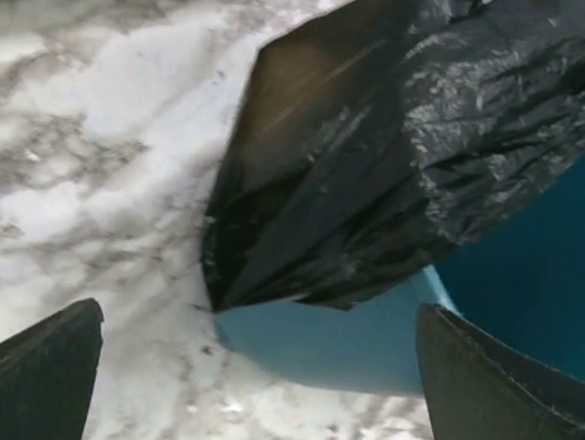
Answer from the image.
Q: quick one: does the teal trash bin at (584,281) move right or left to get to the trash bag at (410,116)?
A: left
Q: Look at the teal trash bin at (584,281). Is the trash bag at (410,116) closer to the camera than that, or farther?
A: closer
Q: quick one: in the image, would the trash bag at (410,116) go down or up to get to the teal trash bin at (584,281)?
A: down
